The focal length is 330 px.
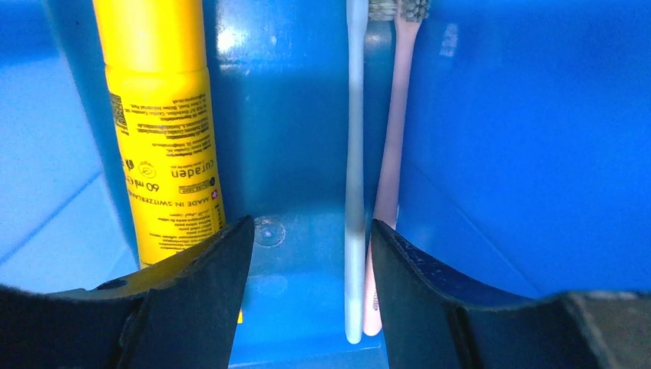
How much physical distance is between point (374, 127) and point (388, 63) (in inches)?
1.05

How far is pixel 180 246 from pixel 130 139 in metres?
0.043

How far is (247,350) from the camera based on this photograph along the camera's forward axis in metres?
0.192

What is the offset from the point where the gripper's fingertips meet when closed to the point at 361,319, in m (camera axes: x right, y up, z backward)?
(0.026, -0.055, -0.030)

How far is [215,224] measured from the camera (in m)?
0.133

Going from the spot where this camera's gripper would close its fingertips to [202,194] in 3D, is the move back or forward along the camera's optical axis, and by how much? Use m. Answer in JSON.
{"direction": "back", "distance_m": 0.024}

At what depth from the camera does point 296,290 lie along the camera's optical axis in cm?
17.6

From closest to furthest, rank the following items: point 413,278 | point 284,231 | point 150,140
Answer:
point 413,278
point 150,140
point 284,231

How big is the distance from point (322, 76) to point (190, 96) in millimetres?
49

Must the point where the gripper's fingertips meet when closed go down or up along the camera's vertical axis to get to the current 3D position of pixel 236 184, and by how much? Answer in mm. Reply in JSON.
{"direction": "up", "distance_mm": 19}

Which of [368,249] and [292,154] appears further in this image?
[368,249]

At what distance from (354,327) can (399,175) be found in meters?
0.088

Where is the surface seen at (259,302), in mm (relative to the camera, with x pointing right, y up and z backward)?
(-35, -62, -176)

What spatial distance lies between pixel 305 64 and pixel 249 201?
6.3 centimetres

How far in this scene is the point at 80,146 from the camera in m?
0.129

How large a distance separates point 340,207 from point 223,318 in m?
0.072

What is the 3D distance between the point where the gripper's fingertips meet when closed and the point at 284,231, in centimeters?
1.6

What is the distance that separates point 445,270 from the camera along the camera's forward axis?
3.46 inches

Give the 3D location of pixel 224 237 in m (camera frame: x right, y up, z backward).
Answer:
(-0.034, -0.017, -0.113)

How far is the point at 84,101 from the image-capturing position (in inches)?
4.80

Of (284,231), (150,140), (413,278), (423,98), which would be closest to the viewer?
(413,278)

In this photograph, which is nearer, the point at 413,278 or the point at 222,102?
the point at 413,278

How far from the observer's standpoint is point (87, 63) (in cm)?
11.6

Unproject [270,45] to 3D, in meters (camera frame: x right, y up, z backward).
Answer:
(-0.020, 0.051, -0.121)

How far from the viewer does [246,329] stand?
18.4cm

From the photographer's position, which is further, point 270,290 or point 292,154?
point 270,290

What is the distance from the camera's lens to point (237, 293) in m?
0.123
